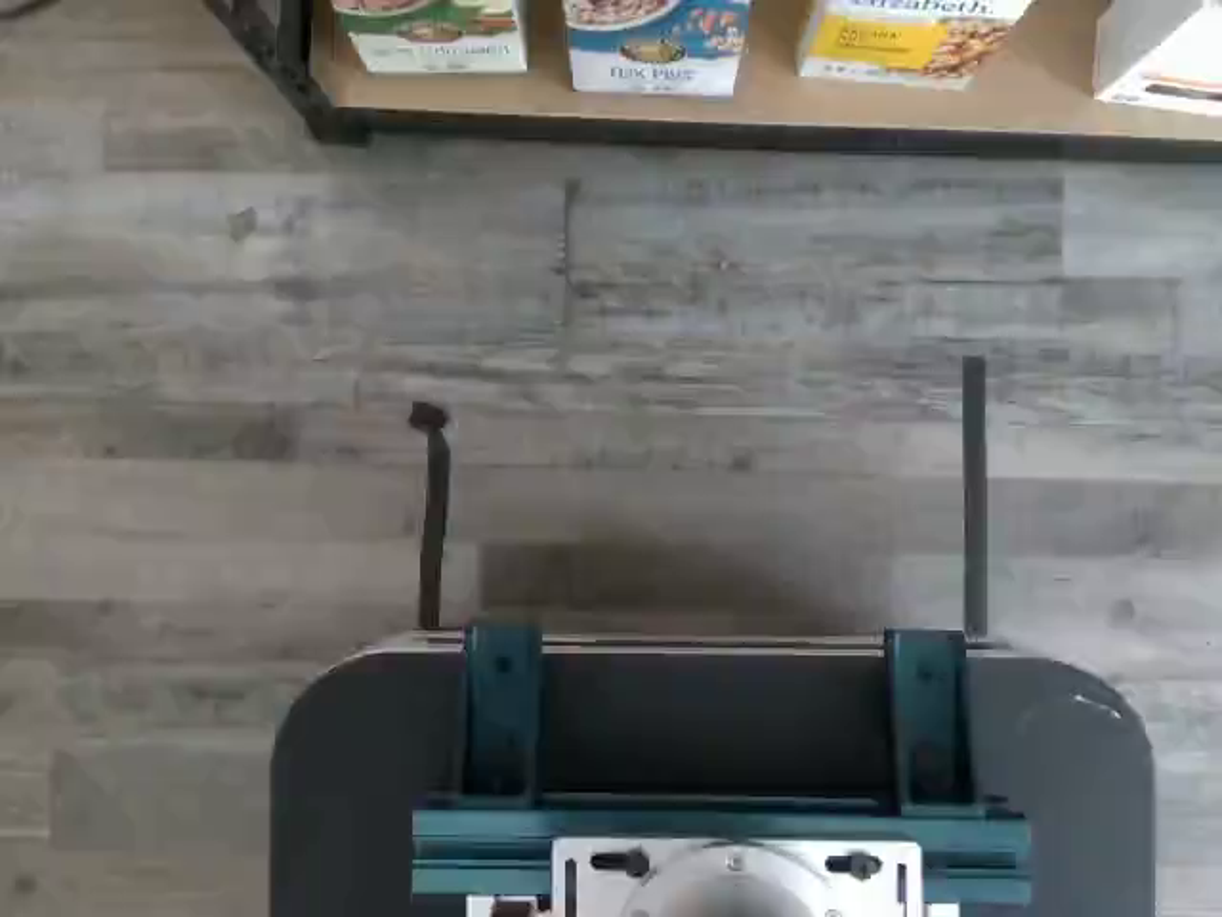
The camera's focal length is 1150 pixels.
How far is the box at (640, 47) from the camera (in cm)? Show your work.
Actual size: about 12.4 cm
Opposite edges: (569, 47), (743, 47)
Size in pixels = 743 - 569 = 174 px
Depth = focal length * actual size / size in pixels = 1150 * 12.4 / 174 = 82.0 cm
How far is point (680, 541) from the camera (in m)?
0.98
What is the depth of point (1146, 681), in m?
0.98
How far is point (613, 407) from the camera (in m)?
0.99
